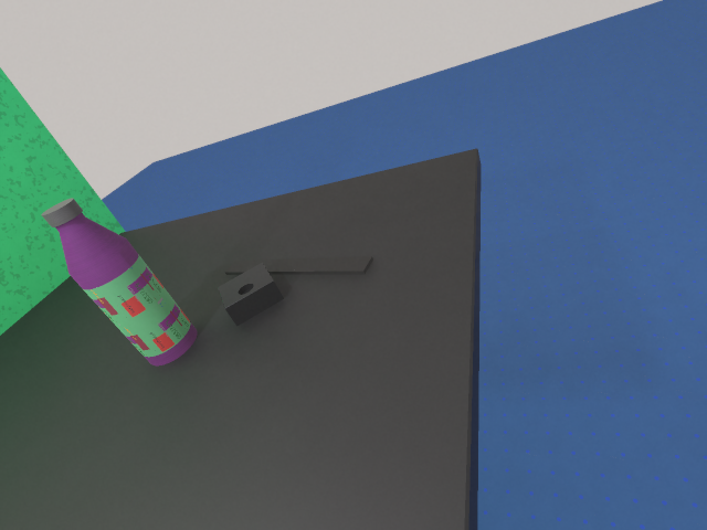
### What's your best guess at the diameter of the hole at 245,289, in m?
~0.019 m

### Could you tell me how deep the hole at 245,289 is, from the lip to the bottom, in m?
~0.007 m

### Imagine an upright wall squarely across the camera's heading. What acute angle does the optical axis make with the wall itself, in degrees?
~58 degrees

